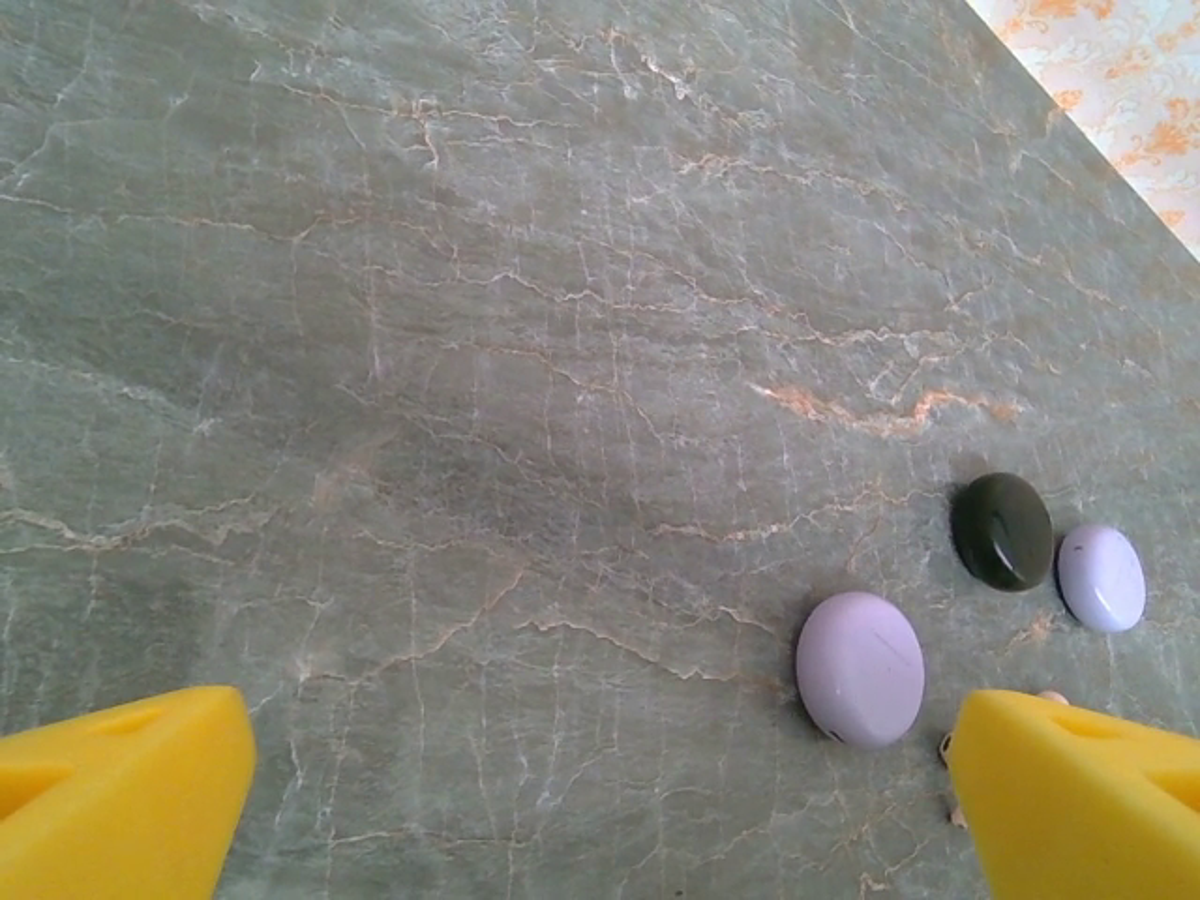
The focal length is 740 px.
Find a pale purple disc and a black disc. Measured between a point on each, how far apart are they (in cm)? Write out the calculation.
Pale purple disc: pixel (1101, 576), depth: about 32.5 cm
Black disc: pixel (1004, 531), depth: about 29.1 cm
Gap in the image plane: about 6.8 cm
Depth gap = 32.5 - 29.1 = 3.4 cm
Total distance = sqrt(gap in the image plane^2 + depth gap^2) = sqrt(6.8^2 + 3.4^2) = 7.6 cm
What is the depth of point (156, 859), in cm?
7.4
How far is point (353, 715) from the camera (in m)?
0.17
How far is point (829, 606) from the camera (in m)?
0.24
